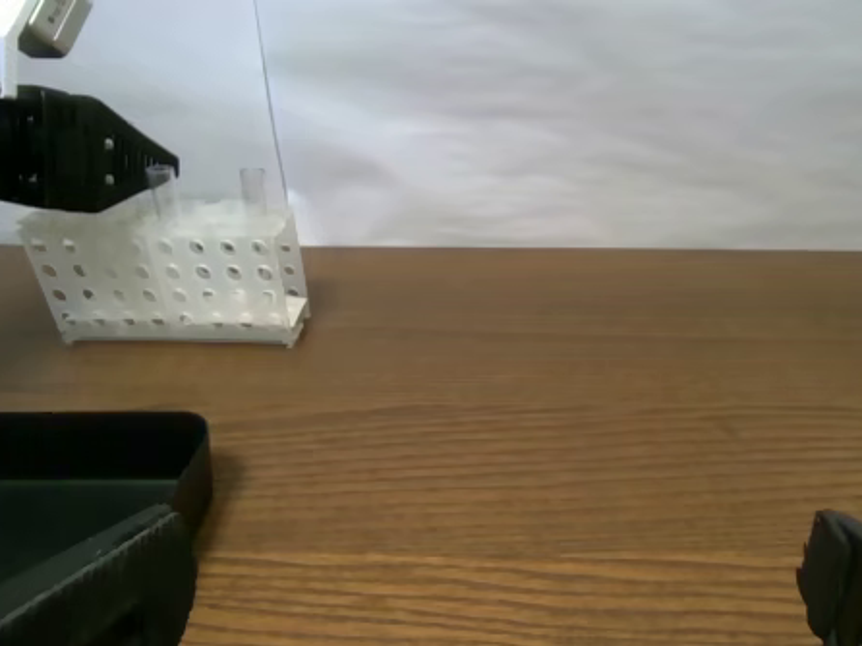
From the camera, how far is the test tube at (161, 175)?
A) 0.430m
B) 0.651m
A
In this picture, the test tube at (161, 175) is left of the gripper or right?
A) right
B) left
B
